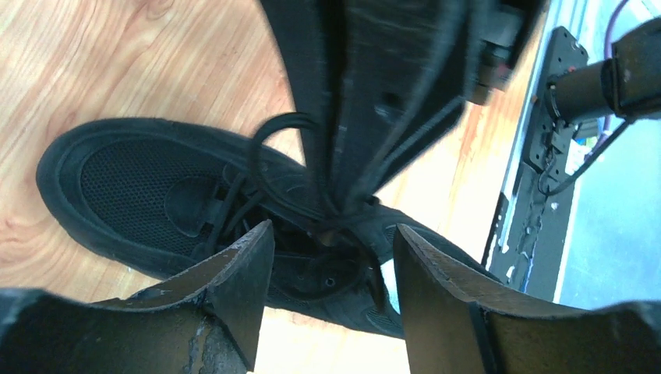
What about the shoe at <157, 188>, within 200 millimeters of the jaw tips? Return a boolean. True
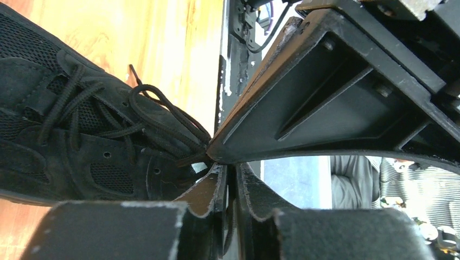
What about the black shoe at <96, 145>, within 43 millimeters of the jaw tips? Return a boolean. False
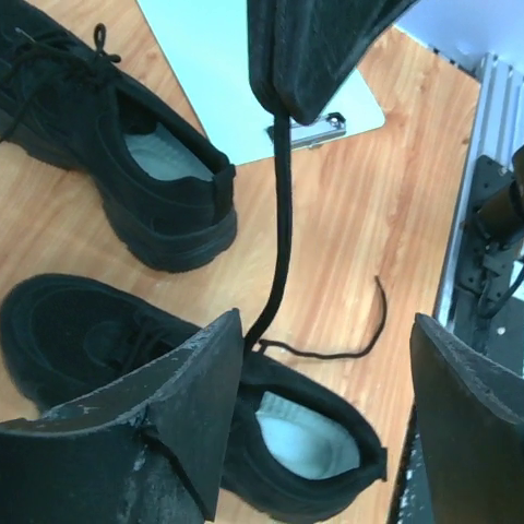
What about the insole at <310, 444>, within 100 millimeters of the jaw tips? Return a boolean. False
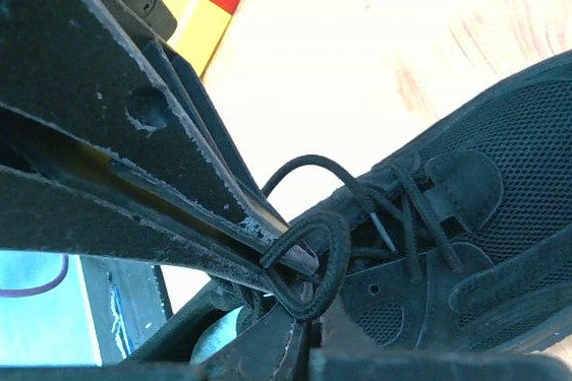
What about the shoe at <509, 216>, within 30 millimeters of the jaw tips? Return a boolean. False
